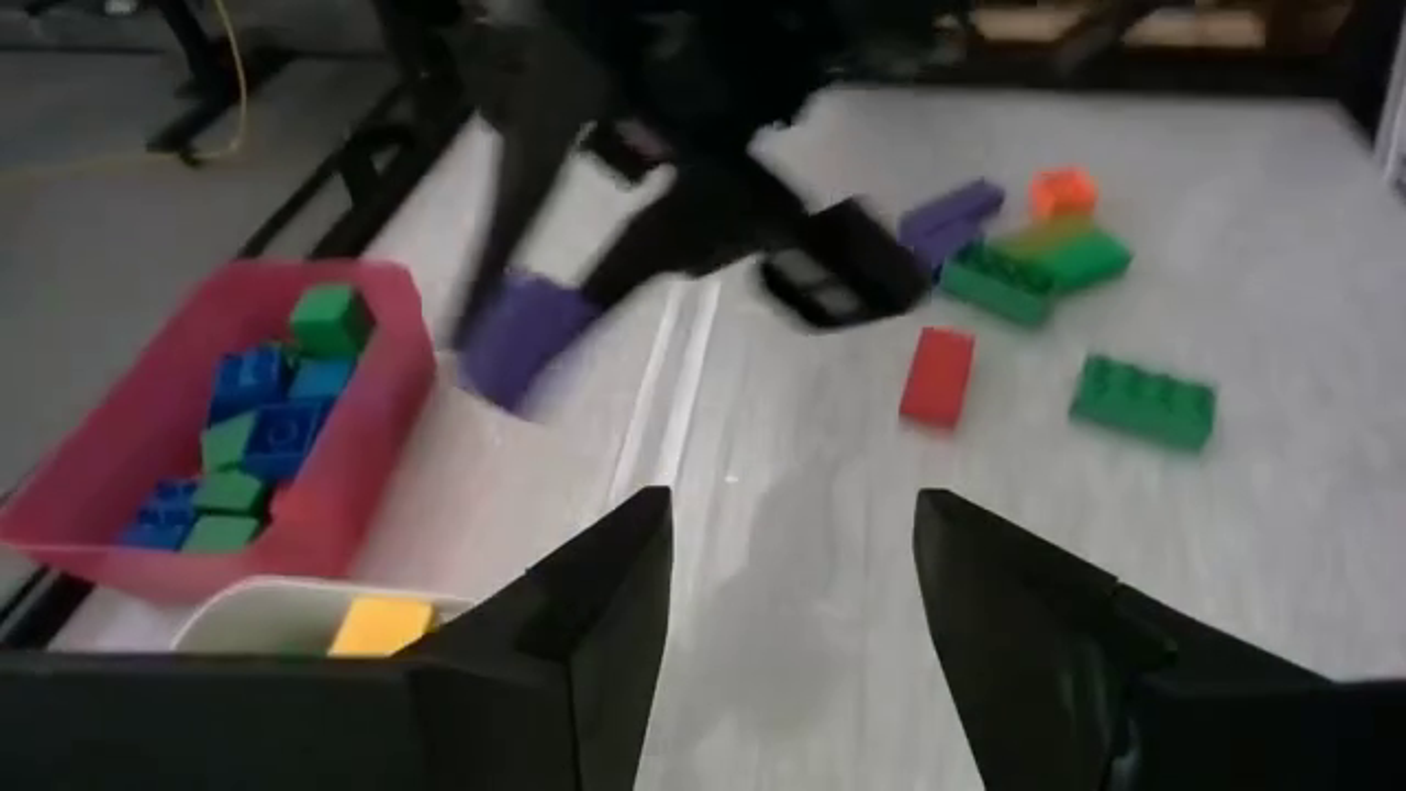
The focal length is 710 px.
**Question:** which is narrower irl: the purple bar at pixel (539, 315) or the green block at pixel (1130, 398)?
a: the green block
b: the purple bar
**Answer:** b

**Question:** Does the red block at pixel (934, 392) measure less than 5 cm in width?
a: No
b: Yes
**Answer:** b

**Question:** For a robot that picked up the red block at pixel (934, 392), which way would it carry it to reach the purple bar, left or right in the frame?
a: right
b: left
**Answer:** b

